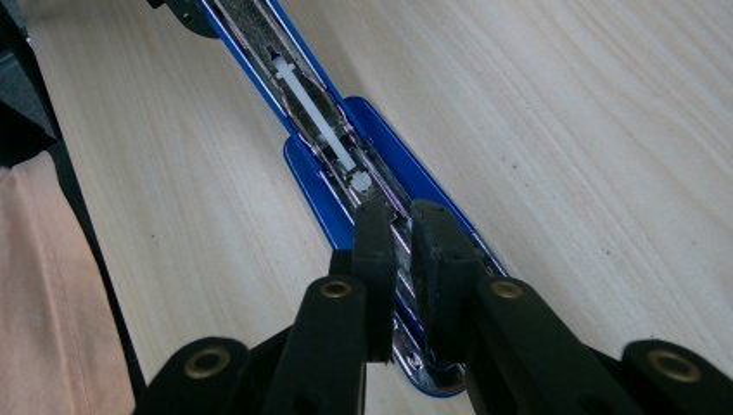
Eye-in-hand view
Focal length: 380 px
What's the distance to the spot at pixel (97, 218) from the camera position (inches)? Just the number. 7.9
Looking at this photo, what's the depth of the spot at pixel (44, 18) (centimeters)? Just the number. 23.7
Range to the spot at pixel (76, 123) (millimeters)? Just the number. 216
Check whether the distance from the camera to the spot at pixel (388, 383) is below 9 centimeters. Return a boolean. false
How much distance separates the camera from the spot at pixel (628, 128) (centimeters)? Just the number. 16.4
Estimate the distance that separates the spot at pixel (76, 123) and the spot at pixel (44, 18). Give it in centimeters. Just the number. 8.3
